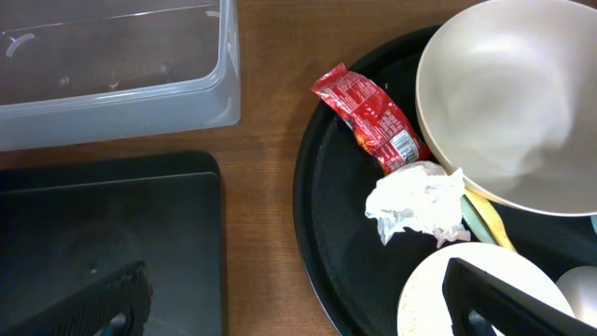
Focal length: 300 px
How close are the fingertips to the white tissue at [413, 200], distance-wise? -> 179 millimeters away.
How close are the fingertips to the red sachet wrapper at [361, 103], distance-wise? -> 211 millimeters away.
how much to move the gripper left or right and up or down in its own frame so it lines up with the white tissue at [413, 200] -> It's 94 millimeters right and 60 millimeters down in the gripper's frame.
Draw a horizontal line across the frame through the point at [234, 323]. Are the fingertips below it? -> No.
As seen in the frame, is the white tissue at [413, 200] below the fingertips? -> No.
